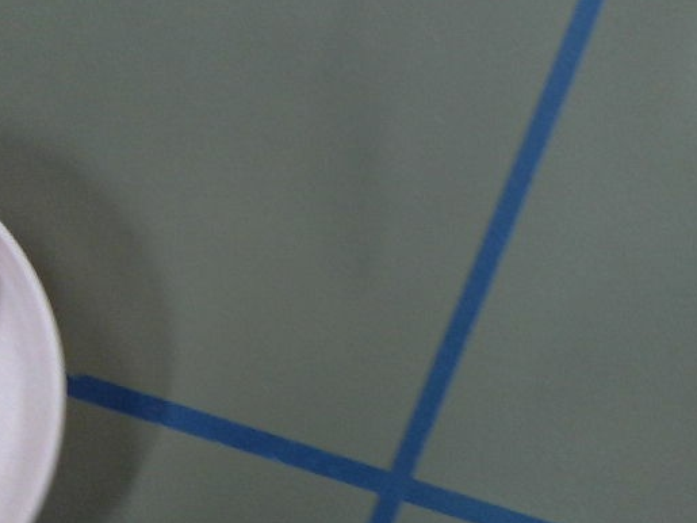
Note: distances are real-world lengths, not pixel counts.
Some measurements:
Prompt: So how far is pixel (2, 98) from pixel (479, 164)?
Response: 186 millimeters.

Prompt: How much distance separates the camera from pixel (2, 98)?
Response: 246 millimeters.

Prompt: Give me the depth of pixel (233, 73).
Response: 250 millimeters.

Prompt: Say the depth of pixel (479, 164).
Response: 253 millimeters.

